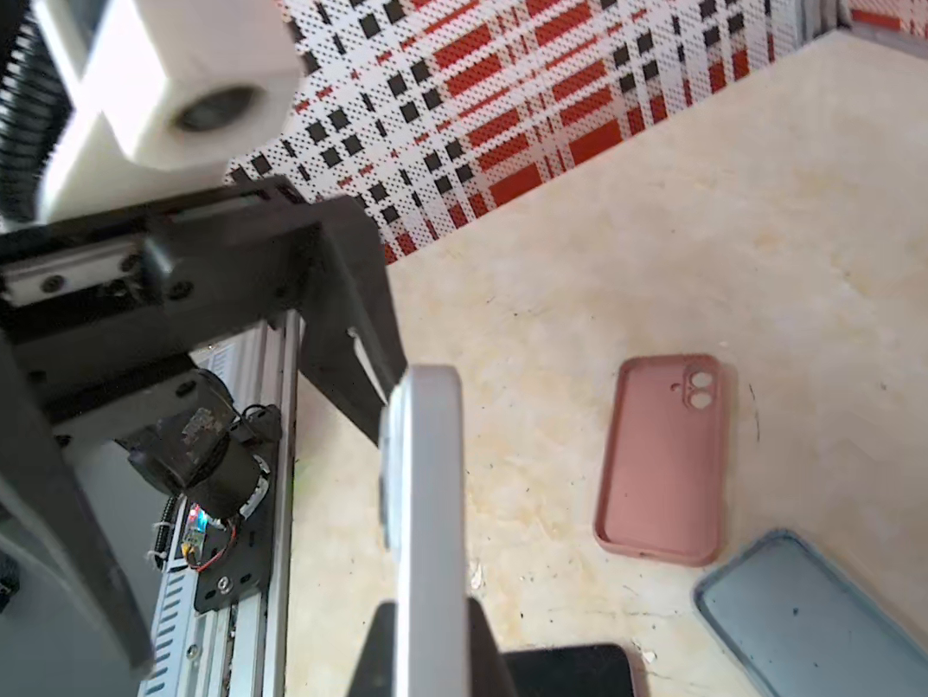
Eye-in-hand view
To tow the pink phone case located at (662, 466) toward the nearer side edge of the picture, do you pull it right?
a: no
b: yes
b
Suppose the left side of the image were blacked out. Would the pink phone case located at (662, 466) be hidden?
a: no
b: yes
a
